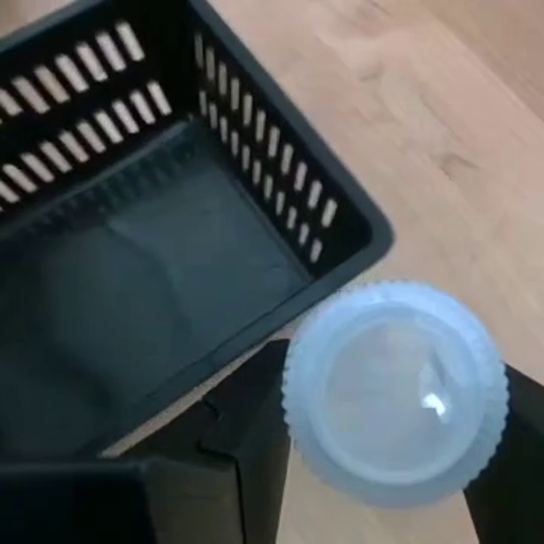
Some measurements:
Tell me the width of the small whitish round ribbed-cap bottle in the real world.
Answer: roughly 34 millimetres
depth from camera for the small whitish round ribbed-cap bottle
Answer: roughly 64 millimetres
